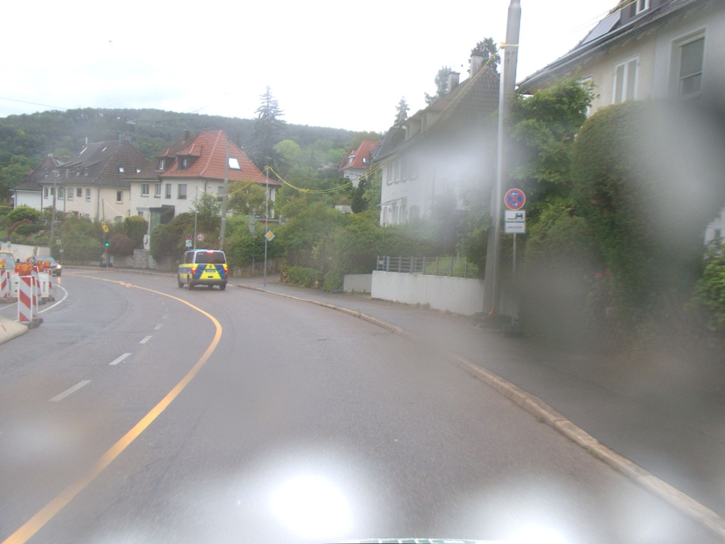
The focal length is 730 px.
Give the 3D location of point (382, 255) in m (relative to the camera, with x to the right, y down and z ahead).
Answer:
(0.90, -0.72, 33.23)

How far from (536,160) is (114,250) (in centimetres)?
6055

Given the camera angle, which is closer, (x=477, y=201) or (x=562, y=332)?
(x=562, y=332)

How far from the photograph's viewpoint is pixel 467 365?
10.8 meters

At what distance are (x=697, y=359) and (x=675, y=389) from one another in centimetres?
95

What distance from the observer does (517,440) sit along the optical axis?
21.1 feet

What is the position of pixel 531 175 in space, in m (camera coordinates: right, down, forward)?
(3.64, -1.98, 15.69)

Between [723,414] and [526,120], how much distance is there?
9575mm

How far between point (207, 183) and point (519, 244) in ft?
185

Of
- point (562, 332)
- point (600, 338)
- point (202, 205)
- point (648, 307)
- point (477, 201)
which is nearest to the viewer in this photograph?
point (648, 307)

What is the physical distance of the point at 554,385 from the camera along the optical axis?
8.52 meters

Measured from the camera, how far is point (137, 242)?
7125 cm

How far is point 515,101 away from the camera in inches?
637

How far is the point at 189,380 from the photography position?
9.78 meters

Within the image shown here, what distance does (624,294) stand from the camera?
35.4ft

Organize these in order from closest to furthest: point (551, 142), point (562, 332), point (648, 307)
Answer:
point (648, 307)
point (562, 332)
point (551, 142)

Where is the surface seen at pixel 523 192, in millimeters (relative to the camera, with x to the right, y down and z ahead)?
(3778, -1768, 17050)

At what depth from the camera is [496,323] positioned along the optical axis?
15.6m

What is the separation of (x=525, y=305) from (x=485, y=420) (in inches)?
353

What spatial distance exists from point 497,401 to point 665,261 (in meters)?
3.81

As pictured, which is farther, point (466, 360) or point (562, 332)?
point (562, 332)

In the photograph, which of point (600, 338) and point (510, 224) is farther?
point (510, 224)

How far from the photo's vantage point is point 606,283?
493 inches
